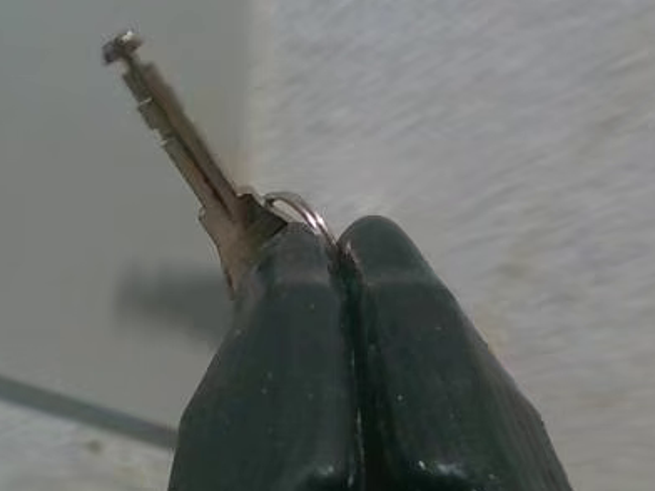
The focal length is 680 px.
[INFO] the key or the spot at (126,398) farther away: spot at (126,398)
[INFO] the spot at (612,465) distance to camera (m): 0.121
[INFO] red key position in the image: red key not found
